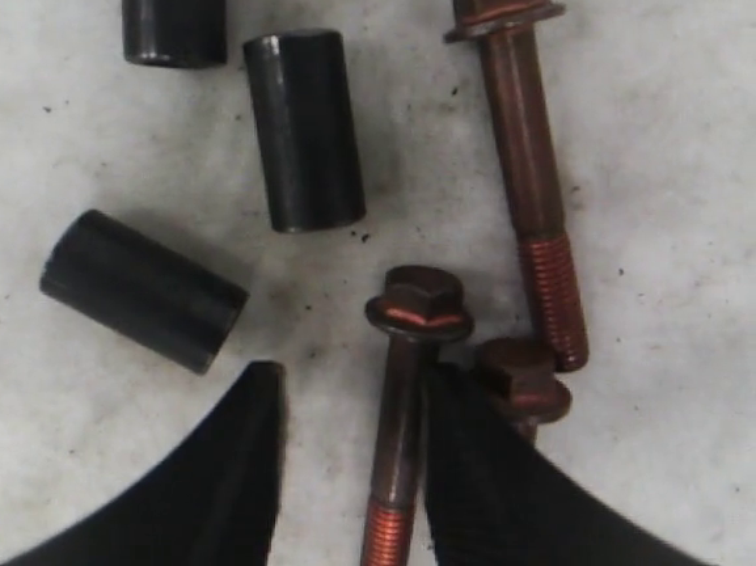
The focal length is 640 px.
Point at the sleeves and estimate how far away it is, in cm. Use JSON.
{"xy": [144, 288], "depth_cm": 11.4}
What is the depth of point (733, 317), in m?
0.126
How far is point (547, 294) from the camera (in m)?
0.118
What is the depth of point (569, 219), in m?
0.123
